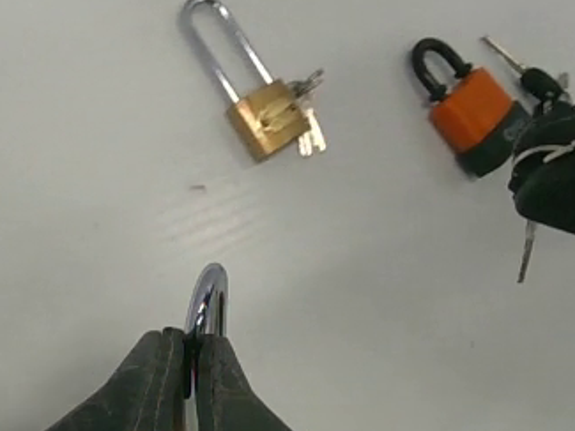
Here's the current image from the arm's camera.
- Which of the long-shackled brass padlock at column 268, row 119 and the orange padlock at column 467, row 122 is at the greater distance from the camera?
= orange padlock
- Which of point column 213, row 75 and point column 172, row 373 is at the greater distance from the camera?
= point column 213, row 75
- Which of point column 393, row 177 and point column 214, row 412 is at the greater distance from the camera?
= point column 393, row 177
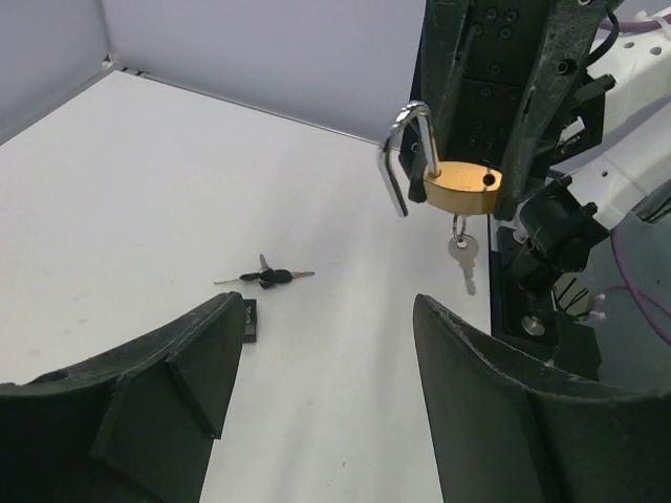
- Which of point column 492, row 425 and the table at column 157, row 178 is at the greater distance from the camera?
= table at column 157, row 178
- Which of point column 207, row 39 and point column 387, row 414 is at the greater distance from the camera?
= point column 207, row 39
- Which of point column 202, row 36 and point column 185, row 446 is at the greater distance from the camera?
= point column 202, row 36
